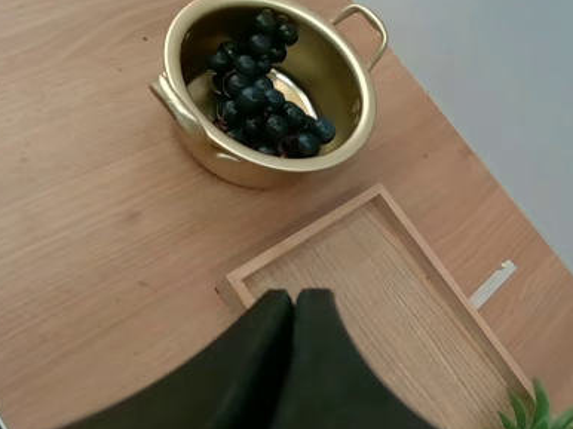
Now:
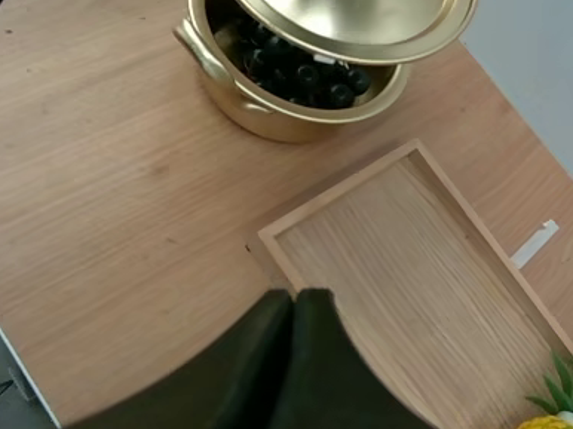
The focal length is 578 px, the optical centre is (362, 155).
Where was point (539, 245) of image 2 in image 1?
[497, 285]
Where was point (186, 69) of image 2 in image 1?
[160, 118]
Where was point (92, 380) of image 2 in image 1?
[62, 421]
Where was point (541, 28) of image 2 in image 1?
[497, 80]
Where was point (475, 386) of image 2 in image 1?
[434, 423]
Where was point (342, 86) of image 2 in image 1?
[309, 136]
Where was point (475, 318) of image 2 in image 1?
[435, 356]
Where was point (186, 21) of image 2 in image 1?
[161, 76]
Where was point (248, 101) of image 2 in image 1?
[219, 151]
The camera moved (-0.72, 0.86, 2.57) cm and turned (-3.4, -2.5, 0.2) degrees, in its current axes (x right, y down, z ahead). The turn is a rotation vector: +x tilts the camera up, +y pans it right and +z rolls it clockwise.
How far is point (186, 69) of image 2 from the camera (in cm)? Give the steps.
Same point in image 1: (160, 118)
Lens distortion: small
Without the rotation = (160, 118) rotated by (3.4, 2.5, -0.2) degrees = (187, 85)
Parallax in y = 85 - 69 = 16 px
Pixels from centre = 85 - 155 = -70 px
Depth = (focal length * move down - pixels from centre * move ahead) / parallax = (578 * 0.86 - (-70) * 2.57) / 16 = (497.08 - (-179.9)) / 16 = 676.98 / 16 = 42.3 cm
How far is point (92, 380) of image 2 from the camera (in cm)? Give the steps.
Same point in image 1: (62, 421)
Lens distortion: small
Without the rotation = (62, 421) rotated by (3.4, 2.5, -0.2) degrees = (101, 376)
Parallax in x = 101 - 92 = 9 px, too small to triangulate
Estimated depth ~ 31.0 cm
